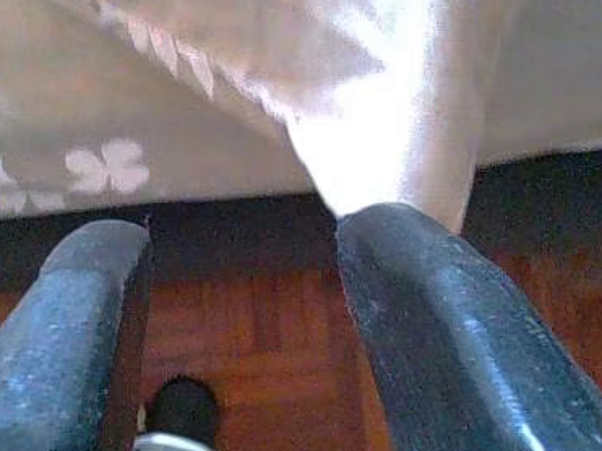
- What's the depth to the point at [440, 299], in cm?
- 7.1 cm.
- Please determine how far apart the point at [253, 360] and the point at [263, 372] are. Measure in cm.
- 1.5 cm.
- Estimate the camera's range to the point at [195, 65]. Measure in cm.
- 18.0 cm.
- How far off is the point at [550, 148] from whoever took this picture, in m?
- 0.338 m.
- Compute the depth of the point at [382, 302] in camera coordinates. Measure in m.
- 0.092 m.
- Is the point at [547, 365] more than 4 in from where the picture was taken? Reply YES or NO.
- NO.
